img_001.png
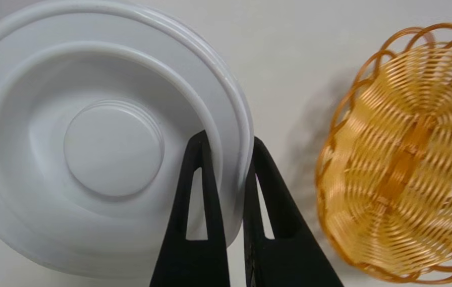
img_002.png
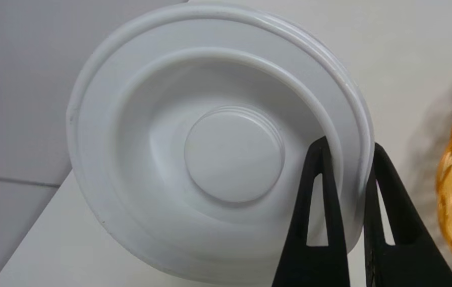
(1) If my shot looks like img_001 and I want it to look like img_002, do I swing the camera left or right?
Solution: Left.
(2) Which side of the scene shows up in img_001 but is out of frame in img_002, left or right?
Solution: Right.
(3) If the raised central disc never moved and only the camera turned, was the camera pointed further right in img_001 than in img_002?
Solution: Yes.
